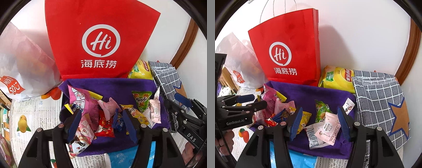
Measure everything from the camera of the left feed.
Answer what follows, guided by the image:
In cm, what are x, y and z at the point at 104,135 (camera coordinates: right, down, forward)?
(0.6, 10.9, 16.9)

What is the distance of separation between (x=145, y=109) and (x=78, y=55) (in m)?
0.24

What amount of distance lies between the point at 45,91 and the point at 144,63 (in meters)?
0.42

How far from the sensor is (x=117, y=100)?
250 millimetres

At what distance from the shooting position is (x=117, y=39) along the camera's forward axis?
14.6 centimetres

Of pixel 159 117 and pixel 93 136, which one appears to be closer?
pixel 93 136

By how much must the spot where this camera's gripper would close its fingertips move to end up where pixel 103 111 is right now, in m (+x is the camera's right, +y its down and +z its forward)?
(0.003, 0.019, 0.065)

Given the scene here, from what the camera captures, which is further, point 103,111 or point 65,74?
point 65,74

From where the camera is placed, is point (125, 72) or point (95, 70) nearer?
point (95, 70)

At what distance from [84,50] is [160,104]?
298 millimetres

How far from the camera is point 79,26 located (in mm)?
111

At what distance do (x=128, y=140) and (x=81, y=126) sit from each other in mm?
139

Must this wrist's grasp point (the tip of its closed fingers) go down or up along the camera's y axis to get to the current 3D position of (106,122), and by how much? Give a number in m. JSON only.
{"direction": "down", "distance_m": 0.044}

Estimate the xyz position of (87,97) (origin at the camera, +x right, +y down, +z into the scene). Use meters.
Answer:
(-0.034, 0.017, 0.176)

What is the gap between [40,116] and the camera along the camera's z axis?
0.604 feet

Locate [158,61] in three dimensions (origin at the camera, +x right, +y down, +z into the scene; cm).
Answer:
(35.2, -17.8, 38.0)

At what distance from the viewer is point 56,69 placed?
8.96 inches

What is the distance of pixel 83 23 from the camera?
10.6 cm

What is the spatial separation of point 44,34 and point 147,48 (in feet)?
1.46

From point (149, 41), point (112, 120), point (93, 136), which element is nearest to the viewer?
point (93, 136)

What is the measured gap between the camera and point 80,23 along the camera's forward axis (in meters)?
0.10

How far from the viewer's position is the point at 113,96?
25.4 centimetres

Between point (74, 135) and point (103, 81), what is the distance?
0.635 feet

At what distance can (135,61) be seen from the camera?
0.21m

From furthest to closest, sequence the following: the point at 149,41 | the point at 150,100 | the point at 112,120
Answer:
1. the point at 149,41
2. the point at 150,100
3. the point at 112,120

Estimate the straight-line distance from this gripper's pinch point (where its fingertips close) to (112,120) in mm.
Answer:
75

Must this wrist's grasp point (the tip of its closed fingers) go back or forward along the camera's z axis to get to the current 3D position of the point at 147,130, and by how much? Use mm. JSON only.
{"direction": "back", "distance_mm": 66}
